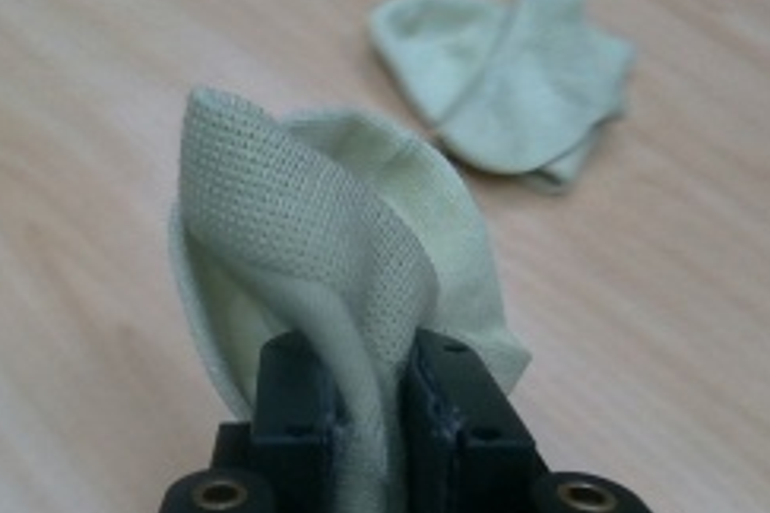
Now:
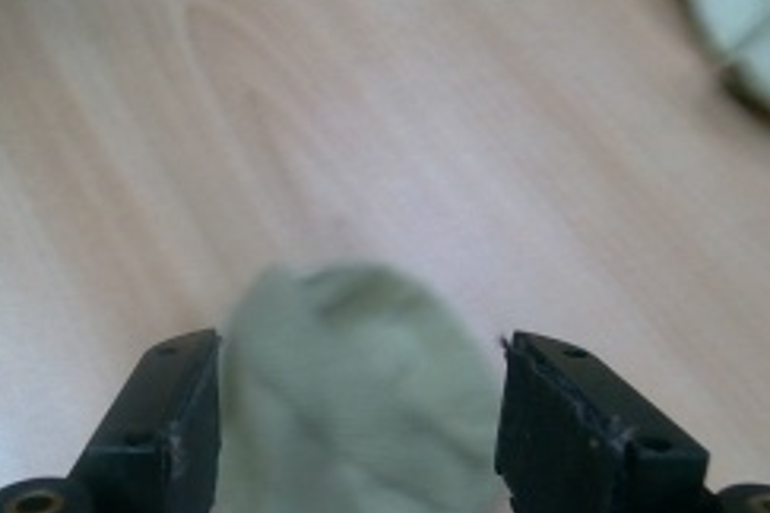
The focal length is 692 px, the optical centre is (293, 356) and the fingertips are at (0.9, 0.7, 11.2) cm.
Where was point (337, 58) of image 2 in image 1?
[106, 181]
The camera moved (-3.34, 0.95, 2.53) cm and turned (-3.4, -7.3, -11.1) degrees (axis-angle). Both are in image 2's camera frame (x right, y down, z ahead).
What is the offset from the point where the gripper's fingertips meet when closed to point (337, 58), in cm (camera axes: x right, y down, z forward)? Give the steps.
In image 1: (106, 181)
Lens distortion: small
Without the rotation = (106, 181) rotated by (3.4, 7.3, 11.1) degrees = (235, 117)
Parallax in x = 235 - 337 = -102 px
Pixels from centre = 235 - 293 = -58 px
Depth = (focal length × move right - pixels from centre × move ahead) / parallax = (692 × (-3.34) - (-58) × 2.53) / (-102) = (-2311.28 - (-146.74)) / (-102) = -2164.54 / (-102) = 21.2 cm
Right of the camera = (x - centre x) × depth / focal length = (337 - 293) × 21.2 / 692 = 1.3 cm
Down from the camera = (y - centre y) × depth / focal length = (58 - 356) × 21.2 / 692 = -9.1 cm
From the fingertips = (right, down, depth) - fingertips = (1.3, -9.1, 21.2) - (0.9, 0.7, 11.2) = (0.4, -9.8, 10.0) cm
Between the fingers? no
